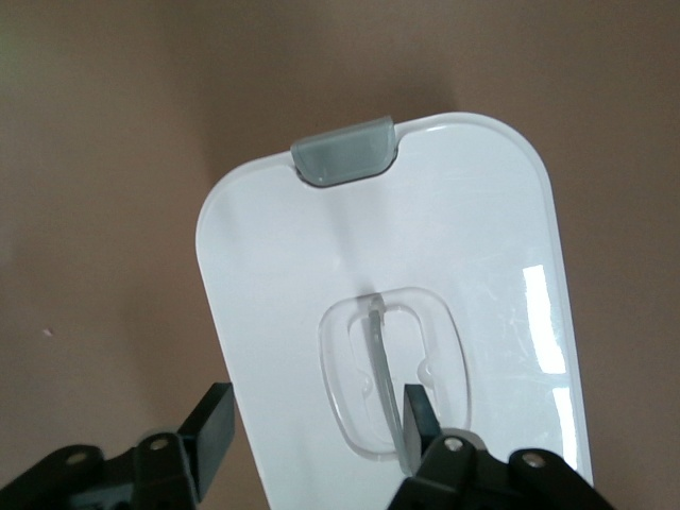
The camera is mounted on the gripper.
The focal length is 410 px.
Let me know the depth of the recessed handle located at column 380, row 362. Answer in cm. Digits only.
28.0
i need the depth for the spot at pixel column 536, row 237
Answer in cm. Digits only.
25.0
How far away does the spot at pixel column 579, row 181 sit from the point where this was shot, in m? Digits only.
0.382
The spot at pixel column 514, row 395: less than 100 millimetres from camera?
No.
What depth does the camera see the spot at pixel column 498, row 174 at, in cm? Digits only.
24.4
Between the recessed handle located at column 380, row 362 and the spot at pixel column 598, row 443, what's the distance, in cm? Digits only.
30.7
